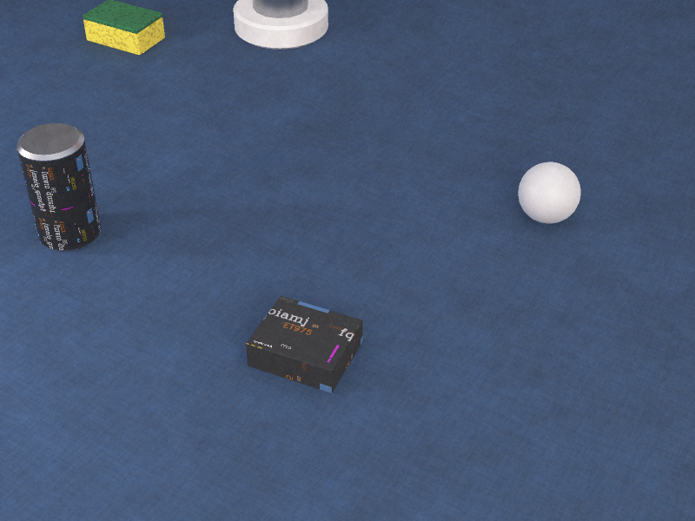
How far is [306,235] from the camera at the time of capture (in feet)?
3.545

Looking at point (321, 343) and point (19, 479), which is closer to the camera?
point (19, 479)

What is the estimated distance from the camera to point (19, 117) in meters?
1.259

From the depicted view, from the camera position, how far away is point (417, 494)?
820 mm

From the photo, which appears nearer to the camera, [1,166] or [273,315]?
[273,315]

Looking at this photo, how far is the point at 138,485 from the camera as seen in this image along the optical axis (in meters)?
0.825

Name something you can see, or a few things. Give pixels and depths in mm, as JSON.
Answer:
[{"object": "sponge", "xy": [124, 26], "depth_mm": 1367}, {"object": "ball", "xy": [549, 193], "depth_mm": 1055}]

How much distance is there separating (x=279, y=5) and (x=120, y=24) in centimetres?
21.9

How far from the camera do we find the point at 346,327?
0.927 metres

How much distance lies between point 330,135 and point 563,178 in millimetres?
312

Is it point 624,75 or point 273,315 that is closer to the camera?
point 273,315

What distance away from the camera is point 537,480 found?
83.2cm

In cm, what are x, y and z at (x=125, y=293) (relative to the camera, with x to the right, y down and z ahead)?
(-22.3, 3.4, 100.6)

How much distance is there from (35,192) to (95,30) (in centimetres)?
46.3

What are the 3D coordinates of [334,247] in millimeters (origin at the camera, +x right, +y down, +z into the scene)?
(-13, -14, 1066)

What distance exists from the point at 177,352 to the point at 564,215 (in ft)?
1.421

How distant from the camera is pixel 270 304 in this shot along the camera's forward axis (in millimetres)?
996

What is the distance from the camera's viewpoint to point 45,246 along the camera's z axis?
105.5 centimetres
